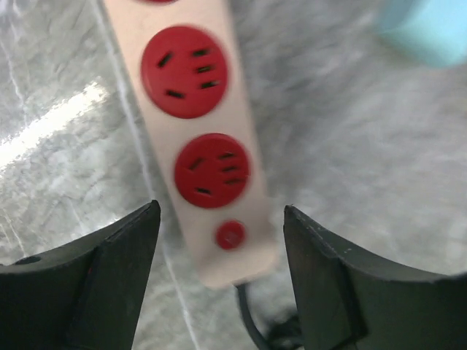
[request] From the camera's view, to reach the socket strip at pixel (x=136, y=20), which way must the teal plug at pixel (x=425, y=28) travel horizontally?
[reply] left
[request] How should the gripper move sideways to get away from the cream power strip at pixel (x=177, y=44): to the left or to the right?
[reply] right
